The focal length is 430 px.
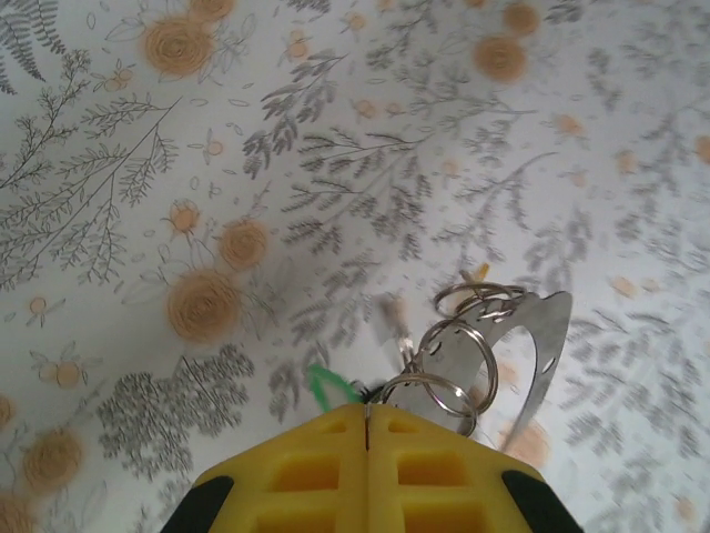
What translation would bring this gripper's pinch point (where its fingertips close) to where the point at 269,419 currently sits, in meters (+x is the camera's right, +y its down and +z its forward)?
(-0.051, 0.048, 0.141)

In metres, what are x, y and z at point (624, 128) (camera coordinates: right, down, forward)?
(0.188, -0.098, 0.303)

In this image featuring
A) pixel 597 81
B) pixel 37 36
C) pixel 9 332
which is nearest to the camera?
pixel 9 332

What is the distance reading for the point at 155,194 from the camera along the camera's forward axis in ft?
0.843

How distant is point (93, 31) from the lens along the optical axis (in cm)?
27.7

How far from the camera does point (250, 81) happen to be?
0.922 feet

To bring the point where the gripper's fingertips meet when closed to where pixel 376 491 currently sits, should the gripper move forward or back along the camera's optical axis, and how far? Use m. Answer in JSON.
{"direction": "back", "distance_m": 0.034}

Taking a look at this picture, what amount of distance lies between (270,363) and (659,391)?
0.772ft

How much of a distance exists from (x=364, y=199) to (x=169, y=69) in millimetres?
153

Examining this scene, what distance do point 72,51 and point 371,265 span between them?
0.769 ft

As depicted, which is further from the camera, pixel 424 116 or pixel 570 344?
pixel 424 116

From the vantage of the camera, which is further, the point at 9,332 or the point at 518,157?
the point at 518,157

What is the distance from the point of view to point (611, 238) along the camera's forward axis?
28.2 centimetres

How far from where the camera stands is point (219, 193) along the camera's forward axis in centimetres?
26.1

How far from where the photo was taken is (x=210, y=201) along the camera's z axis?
0.851ft

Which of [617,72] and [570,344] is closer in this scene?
[570,344]

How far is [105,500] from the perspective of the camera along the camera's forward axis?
0.714 feet

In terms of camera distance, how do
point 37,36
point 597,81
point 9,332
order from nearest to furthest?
point 9,332
point 37,36
point 597,81

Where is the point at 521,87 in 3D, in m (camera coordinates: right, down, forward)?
(0.115, -0.127, 0.302)

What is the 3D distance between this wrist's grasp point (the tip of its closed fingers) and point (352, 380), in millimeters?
153

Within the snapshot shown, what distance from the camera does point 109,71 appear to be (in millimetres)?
272

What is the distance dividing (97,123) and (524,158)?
27.4 centimetres

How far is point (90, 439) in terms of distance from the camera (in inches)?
8.79

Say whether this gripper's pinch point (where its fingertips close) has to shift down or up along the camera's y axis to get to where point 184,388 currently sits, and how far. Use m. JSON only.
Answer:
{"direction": "down", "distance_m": 0.031}

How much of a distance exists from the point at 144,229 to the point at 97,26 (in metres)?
0.145

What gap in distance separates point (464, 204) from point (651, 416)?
170mm

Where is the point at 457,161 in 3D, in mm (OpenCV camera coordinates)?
(65, -69, 283)
